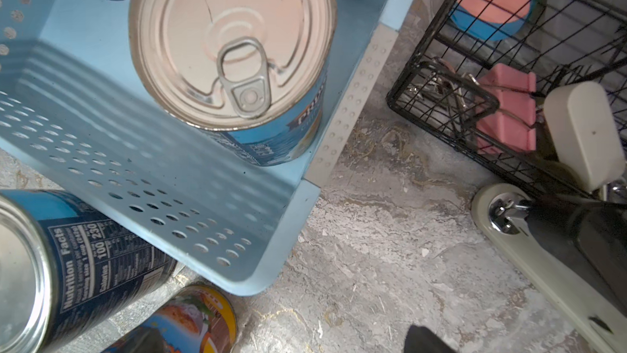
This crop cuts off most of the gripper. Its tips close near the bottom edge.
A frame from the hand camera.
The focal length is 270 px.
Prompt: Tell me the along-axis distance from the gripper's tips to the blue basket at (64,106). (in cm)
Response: 18.0cm

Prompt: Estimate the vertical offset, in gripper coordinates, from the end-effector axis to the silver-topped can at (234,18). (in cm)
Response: up: 9.7cm

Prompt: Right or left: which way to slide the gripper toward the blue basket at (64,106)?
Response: left

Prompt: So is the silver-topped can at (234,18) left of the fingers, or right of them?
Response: left

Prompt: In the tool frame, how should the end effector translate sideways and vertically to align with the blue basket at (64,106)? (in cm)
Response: left: 20.2cm / up: 4.3cm

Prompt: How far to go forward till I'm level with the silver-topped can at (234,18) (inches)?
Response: 2.6in

